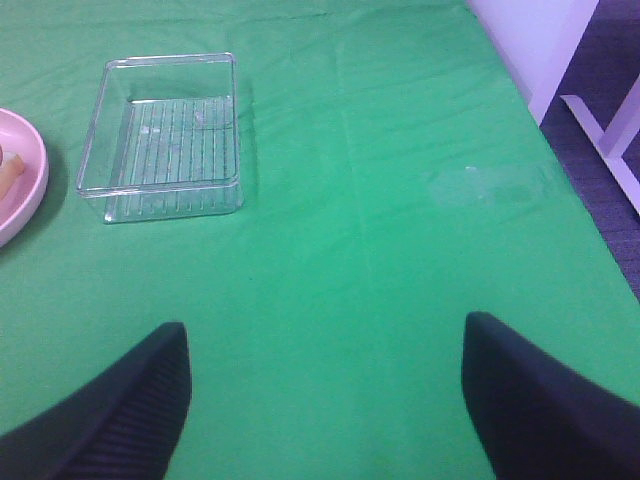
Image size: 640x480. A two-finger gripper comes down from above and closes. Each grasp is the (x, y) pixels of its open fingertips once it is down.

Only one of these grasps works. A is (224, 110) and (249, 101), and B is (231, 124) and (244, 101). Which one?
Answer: A

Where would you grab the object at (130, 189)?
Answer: [[219, 130], [256, 131]]

